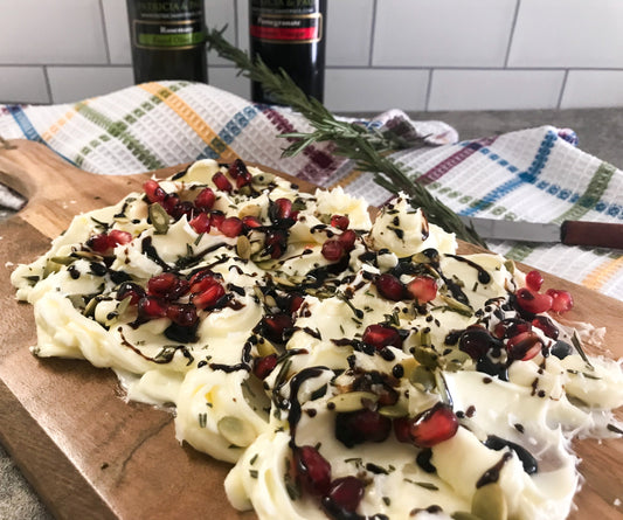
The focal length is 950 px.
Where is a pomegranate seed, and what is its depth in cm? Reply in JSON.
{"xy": [361, 427], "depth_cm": 19.0}
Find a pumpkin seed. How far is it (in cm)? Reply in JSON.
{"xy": [351, 401], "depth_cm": 19.1}
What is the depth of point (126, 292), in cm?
21.9
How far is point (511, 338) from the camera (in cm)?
20.7
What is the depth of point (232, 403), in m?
0.198
